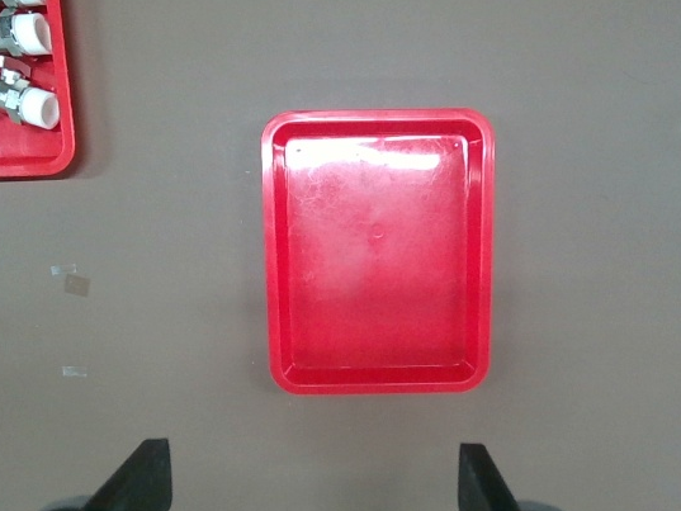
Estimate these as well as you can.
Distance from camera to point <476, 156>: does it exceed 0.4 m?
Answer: Yes.
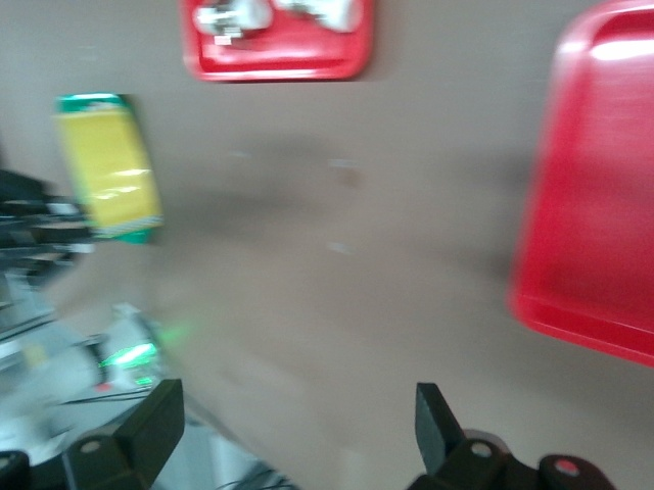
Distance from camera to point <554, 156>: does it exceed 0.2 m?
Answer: Yes.
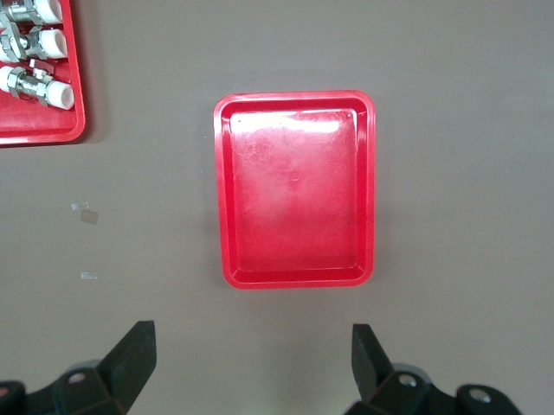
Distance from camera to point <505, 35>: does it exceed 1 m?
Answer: No.
